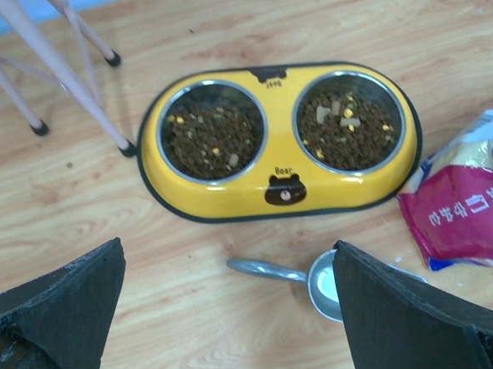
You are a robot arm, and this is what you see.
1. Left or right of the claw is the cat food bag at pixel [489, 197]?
right
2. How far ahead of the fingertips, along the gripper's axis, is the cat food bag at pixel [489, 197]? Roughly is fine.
approx. 5 inches
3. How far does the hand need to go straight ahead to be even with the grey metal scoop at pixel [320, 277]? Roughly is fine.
approx. 5 inches
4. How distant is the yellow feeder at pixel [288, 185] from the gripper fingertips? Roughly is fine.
approx. 12 inches
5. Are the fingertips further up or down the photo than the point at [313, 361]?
up
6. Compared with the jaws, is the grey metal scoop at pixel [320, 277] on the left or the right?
right
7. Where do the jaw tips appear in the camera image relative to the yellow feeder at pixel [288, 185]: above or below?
below
